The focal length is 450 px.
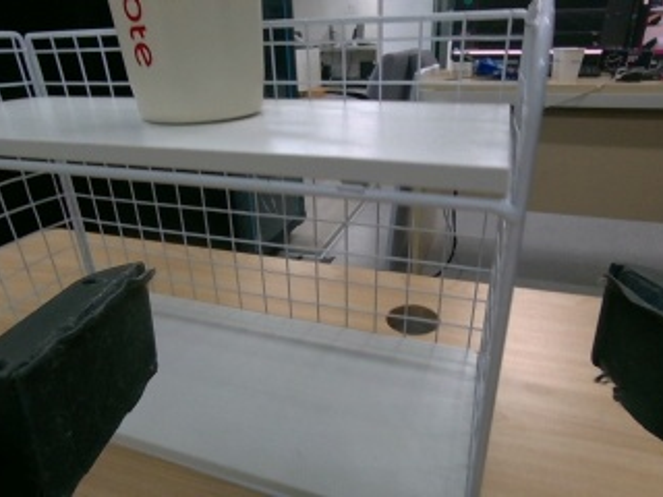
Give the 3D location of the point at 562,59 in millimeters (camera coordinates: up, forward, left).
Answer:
(607, 1426, -739)

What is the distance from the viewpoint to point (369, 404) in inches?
11.97

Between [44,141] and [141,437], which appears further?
[141,437]

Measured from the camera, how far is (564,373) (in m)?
0.345

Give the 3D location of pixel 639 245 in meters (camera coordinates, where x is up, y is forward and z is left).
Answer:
(0.015, 2.115, -1.462)

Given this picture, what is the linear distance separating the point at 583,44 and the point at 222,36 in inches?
73.14

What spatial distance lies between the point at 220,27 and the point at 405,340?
0.260m

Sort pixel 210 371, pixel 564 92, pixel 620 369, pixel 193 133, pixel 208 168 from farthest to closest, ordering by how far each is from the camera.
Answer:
pixel 564 92
pixel 210 371
pixel 193 133
pixel 208 168
pixel 620 369

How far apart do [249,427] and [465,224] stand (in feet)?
6.671

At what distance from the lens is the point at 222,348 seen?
0.363 m

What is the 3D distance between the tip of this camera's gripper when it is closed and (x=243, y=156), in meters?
0.088

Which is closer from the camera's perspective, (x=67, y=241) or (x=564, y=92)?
(x=67, y=241)

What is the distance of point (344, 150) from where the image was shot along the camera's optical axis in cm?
17.5

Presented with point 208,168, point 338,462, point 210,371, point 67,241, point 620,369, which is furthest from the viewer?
point 67,241

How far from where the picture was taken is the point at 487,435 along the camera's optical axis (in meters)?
0.191

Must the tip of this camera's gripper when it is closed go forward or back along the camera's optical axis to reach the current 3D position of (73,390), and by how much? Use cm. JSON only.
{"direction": "back", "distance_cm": 4.9}

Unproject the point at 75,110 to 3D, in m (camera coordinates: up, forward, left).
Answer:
(0.092, 0.301, 0.171)

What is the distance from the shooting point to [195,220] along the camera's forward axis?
1175mm

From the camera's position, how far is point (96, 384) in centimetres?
6.9

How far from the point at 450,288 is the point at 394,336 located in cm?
12.5

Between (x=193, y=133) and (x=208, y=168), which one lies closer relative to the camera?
(x=208, y=168)

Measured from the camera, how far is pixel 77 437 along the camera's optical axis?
6.4 centimetres

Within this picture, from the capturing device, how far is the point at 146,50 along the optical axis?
217 millimetres

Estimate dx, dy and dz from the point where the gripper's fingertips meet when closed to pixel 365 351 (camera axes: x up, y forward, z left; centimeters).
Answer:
(-7.4, 24.2, -1.7)

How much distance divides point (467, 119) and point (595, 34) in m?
1.799

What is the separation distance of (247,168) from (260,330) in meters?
0.232

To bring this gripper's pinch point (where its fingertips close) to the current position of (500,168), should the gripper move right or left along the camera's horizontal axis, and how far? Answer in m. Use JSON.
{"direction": "right", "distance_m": 0.046}
